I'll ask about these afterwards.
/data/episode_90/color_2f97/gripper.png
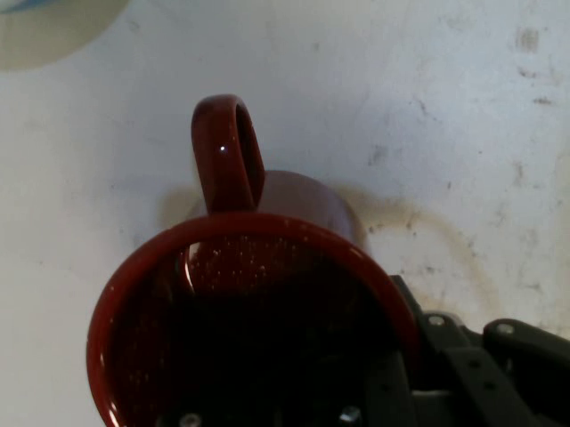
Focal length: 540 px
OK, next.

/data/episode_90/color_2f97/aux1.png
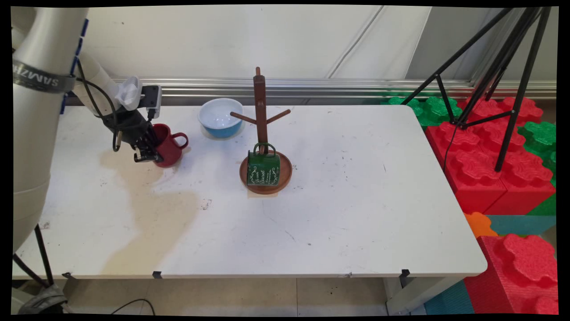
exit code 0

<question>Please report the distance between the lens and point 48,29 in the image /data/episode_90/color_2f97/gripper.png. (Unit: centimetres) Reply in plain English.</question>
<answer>Seen from the camera, point 48,29 in the image /data/episode_90/color_2f97/gripper.png lies at a depth of 24.9 cm.</answer>
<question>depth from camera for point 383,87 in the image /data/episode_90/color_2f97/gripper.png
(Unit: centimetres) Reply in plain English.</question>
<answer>The depth of point 383,87 in the image /data/episode_90/color_2f97/gripper.png is 23.8 cm.</answer>
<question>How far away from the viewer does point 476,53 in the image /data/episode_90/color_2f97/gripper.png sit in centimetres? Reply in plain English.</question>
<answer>Point 476,53 in the image /data/episode_90/color_2f97/gripper.png appears at a camera distance of 23.2 cm.</answer>
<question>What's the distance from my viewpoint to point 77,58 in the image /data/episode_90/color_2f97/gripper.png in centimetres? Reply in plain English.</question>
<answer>The distance between the lens and point 77,58 in the image /data/episode_90/color_2f97/gripper.png is 25.0 cm.</answer>
